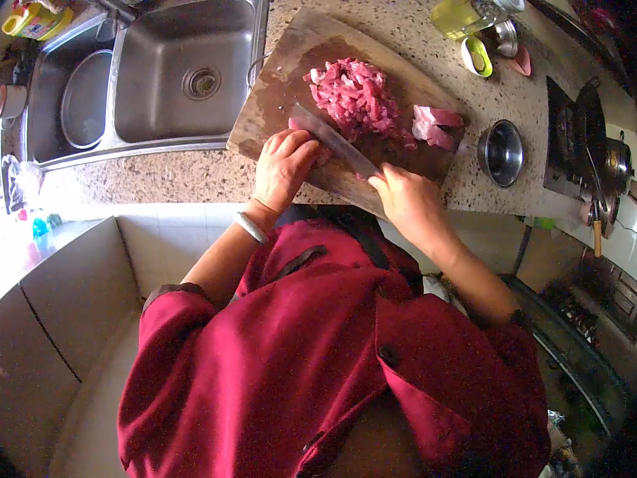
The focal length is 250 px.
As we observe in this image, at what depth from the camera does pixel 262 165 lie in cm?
34.2

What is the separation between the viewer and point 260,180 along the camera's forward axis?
35.5cm

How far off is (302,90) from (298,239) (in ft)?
0.797

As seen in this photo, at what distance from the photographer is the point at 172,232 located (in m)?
1.214

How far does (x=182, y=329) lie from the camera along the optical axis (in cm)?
19.6

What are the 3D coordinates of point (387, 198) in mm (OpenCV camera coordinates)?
(86, -50, 295)

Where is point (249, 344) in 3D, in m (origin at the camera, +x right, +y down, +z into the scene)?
(-0.053, 0.083, 0.174)

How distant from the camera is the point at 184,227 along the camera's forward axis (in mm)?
1218

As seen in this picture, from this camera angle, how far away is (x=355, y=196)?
40.4 cm

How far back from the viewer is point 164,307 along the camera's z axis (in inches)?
9.51

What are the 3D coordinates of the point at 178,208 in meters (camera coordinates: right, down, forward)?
(-0.711, -0.148, 1.096)

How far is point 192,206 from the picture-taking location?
1.127 meters

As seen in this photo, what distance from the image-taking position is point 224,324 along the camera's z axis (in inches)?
7.89
